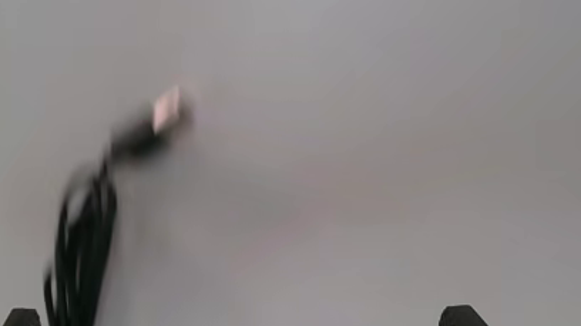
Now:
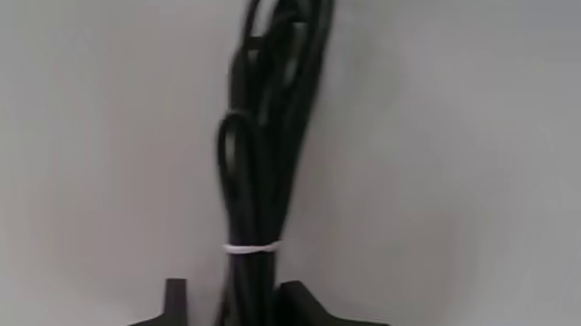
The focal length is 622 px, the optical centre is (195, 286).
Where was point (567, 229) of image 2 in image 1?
out of view
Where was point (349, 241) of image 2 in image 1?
out of view
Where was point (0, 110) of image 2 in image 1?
out of view
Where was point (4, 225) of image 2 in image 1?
out of view
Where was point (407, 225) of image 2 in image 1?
out of view
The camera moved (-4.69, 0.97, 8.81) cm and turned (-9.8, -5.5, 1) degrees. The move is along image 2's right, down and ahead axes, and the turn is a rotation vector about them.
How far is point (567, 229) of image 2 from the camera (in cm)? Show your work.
Same point in image 1: out of view, so can't triangulate
Estimated depth ≈ 14.9 cm
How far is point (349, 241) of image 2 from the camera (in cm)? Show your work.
Same point in image 1: out of view, so can't triangulate
Estimated depth ≈ 16.1 cm
